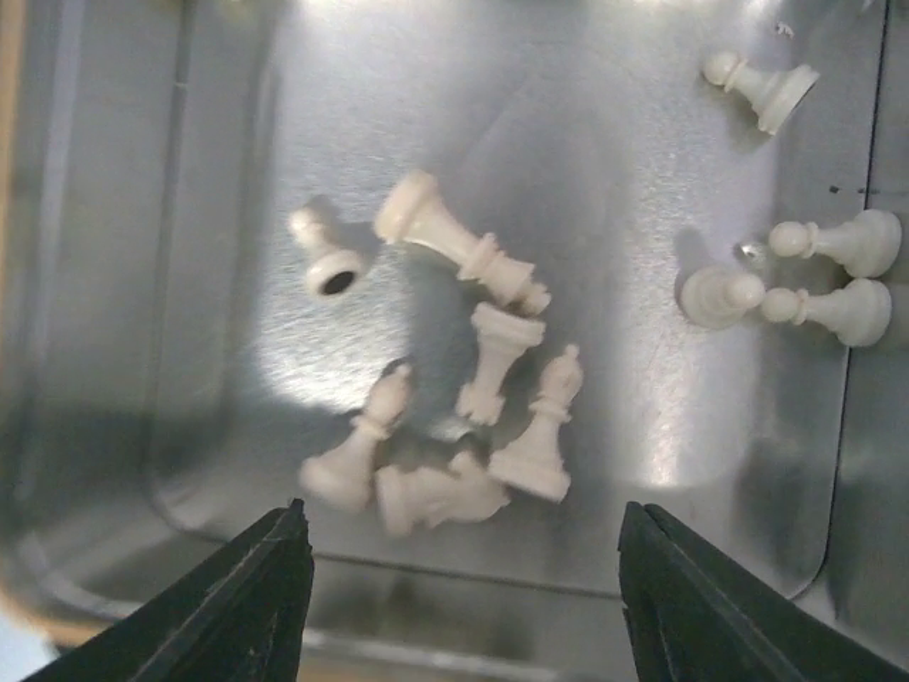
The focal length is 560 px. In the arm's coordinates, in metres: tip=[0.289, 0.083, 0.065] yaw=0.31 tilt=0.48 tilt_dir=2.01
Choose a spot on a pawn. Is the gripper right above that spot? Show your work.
Pawn: at (774, 93)
Spot straight below the gripper: (474, 483)
Error right in the image: about 0.070 m
Error up in the image: about 0.092 m
Image right, in the arm's axes = (cos(yaw), sin(yaw)) = (cos(0.31), sin(0.31)) = (0.952, 0.305)
Image up, in the arm's axes = (-sin(yaw), cos(yaw)) = (-0.305, 0.952)
Move = error right * image right + error up * image up = 0.070 * (0.952, 0.305) + 0.092 * (-0.305, 0.952) = (0.039, 0.109) m
Target = tip + move = (0.289, 0.083) + (0.039, 0.109) = (0.328, 0.192) m
Distance to move = sqrt(0.039^2 + 0.109^2) = 0.116 m
Lined up (within 0.02 m)? 0.116 >= 0.02, so no
